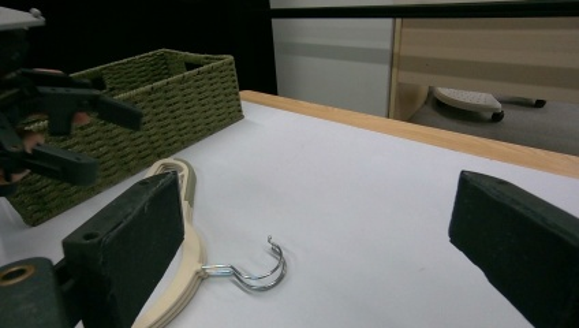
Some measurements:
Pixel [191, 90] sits 19.4 inches from the camera.
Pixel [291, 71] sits 71.4 inches from the camera.
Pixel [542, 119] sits 63.8 inches from the camera.
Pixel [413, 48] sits 54.2 inches from the camera.
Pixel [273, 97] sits 28.0 inches from the camera.
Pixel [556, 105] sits 68.5 inches from the camera.
